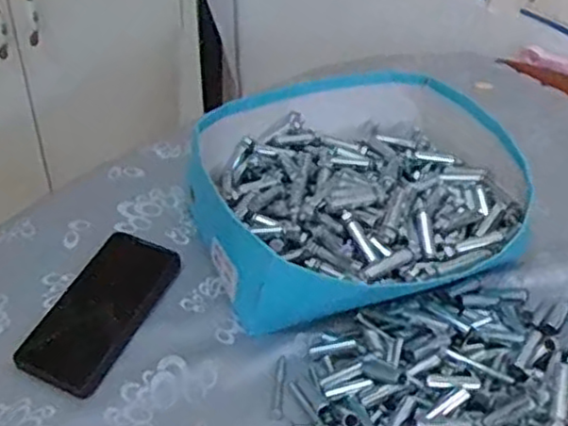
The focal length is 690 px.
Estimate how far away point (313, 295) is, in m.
0.619
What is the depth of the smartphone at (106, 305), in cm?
61.6
